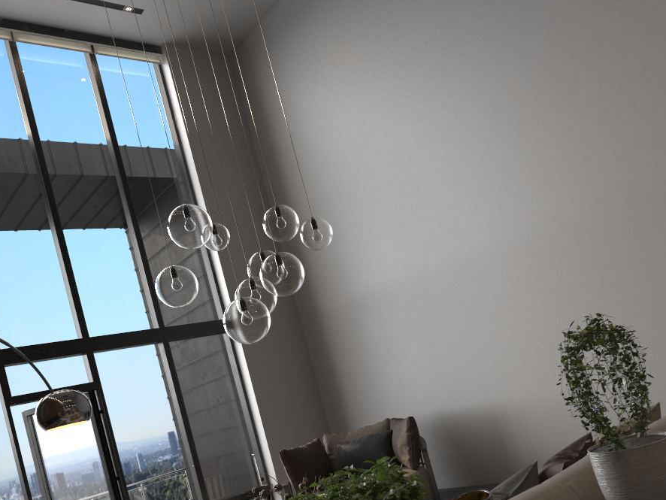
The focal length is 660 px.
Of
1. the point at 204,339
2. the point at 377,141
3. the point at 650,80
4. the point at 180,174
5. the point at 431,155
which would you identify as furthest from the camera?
the point at 180,174

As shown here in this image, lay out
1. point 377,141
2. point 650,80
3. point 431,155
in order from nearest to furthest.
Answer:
point 650,80 → point 431,155 → point 377,141

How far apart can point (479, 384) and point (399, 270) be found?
5.00 ft

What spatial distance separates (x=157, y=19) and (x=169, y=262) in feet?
9.02

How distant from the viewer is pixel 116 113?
8149 mm

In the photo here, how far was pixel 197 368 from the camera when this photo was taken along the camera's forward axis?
24.9 ft

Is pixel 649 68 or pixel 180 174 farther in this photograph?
pixel 180 174

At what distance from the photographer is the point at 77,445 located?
6.69 m

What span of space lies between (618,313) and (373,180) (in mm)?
3057

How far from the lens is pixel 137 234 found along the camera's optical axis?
7.63 m

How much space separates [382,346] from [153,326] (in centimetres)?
260

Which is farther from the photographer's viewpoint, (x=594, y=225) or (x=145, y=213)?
(x=145, y=213)

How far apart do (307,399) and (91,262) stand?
2966mm

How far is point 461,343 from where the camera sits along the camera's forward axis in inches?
257

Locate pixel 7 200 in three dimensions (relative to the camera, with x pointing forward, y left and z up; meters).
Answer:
(6.97, 3.31, 0.48)

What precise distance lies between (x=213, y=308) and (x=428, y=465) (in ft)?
11.1

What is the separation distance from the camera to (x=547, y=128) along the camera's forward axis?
581 cm

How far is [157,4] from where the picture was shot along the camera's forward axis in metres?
7.90

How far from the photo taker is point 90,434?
263 inches

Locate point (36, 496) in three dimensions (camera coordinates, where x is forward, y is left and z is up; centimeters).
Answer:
(2048, 960, -789)

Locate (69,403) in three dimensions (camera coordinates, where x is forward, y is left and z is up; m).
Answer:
(3.83, 1.56, -0.90)

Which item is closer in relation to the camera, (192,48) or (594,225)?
(594,225)

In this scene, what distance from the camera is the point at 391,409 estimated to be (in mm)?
7300
